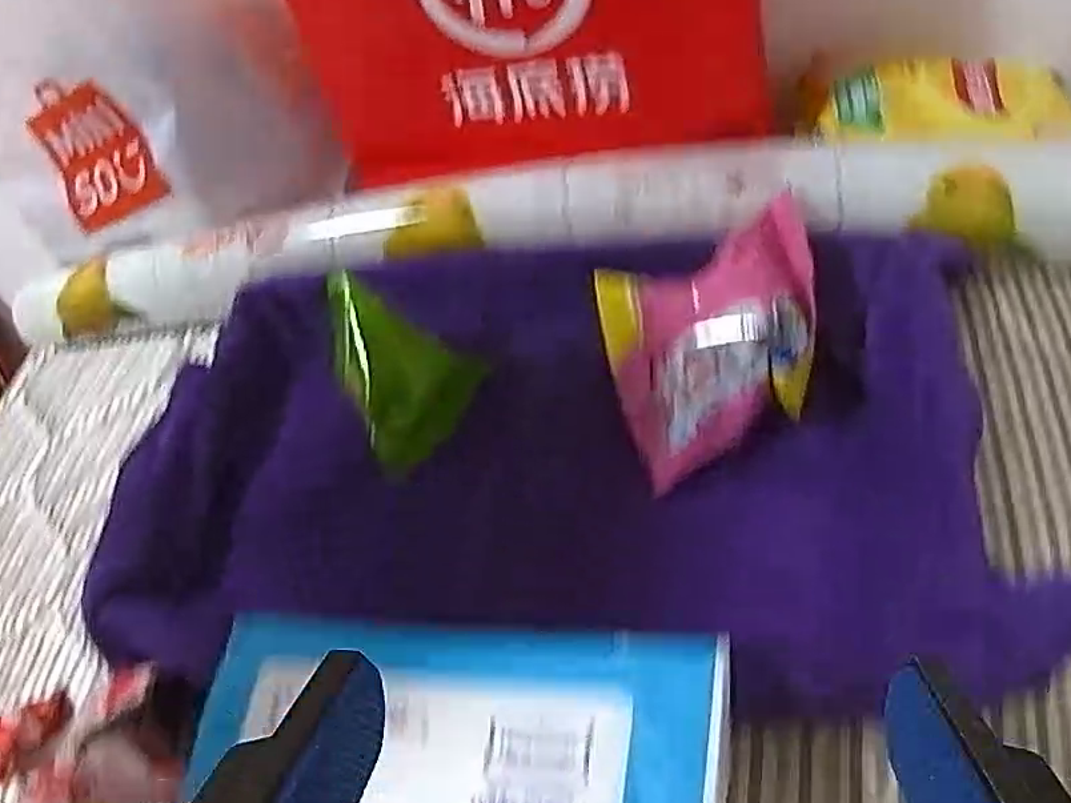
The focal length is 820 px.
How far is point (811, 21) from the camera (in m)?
0.435
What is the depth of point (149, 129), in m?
0.361
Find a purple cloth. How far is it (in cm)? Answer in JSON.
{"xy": [568, 505], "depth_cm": 31.4}
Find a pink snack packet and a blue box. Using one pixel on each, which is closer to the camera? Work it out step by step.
Pink snack packet: pixel (717, 358), depth ≈ 29.2 cm
Blue box: pixel (488, 785), depth ≈ 19.0 cm
Comparison: 19.0 < 29.2
Answer: blue box
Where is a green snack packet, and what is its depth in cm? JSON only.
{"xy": [397, 378], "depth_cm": 32.5}
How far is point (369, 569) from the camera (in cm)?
30.6
